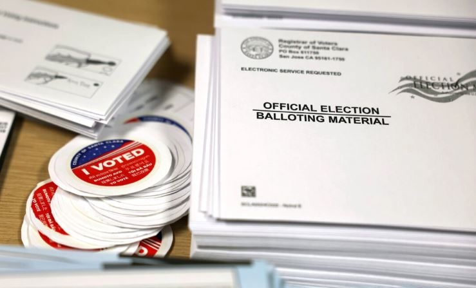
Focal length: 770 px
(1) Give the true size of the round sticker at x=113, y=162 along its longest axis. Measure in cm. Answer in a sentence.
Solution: Lengthwise, the round sticker at x=113, y=162 comes in at around 4.6 centimetres.
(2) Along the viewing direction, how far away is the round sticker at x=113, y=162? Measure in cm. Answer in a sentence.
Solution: Along the camera's viewing axis, the round sticker at x=113, y=162 is 41.5 centimetres out.
